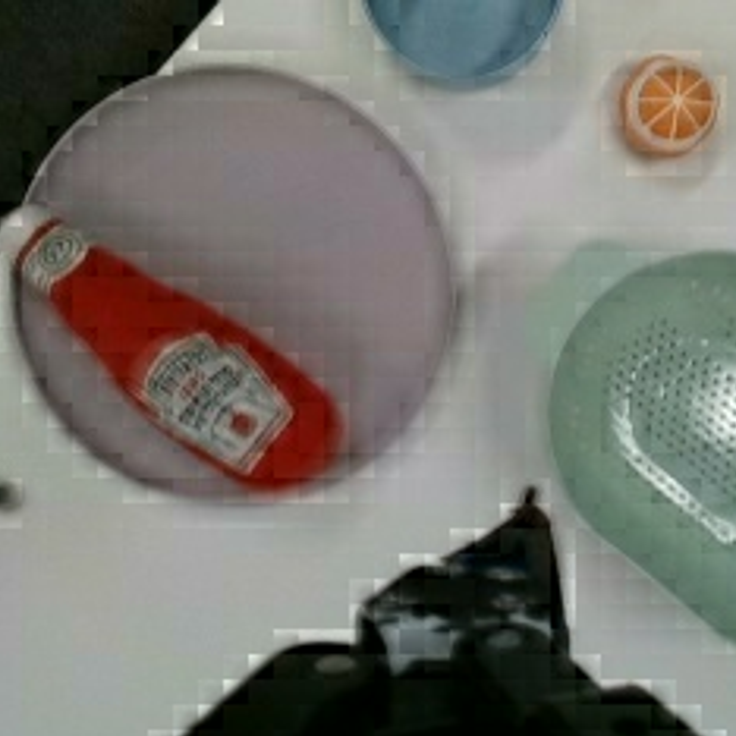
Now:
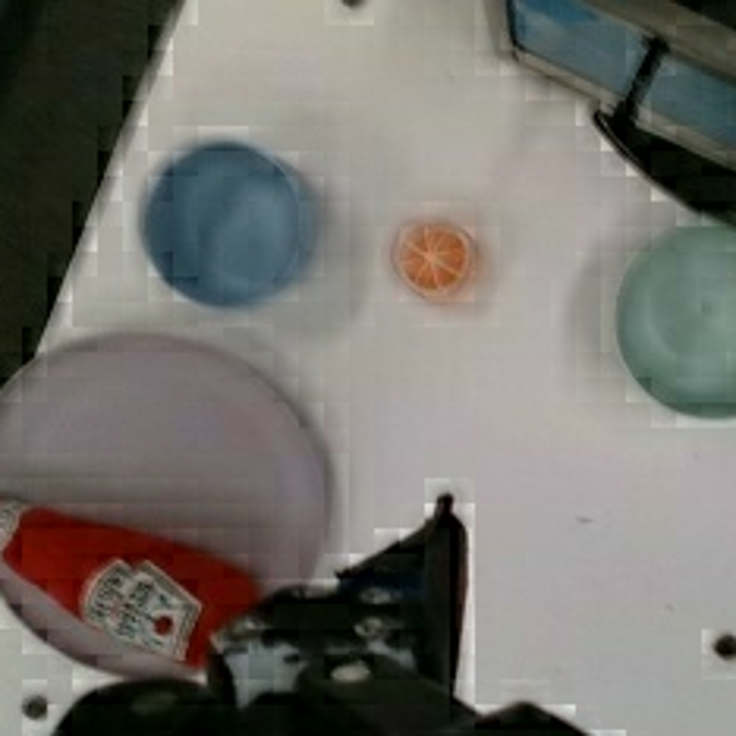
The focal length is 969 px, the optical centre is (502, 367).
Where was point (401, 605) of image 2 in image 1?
on the gripper
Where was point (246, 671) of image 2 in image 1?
on the gripper
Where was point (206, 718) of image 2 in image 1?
on the gripper
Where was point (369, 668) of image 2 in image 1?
on the gripper
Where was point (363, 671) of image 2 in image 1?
on the gripper
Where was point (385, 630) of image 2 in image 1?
on the gripper
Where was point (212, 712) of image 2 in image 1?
on the gripper
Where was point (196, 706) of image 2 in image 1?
on the gripper
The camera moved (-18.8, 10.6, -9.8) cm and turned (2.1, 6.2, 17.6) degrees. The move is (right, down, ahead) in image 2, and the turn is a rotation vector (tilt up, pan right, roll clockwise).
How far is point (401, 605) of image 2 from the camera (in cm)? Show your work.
Same point in image 1: it moves with the camera, so can't triangulate
Depth ≈ 12.1 cm
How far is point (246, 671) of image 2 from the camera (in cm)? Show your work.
Same point in image 1: it moves with the camera, so can't triangulate
Depth ≈ 10.6 cm
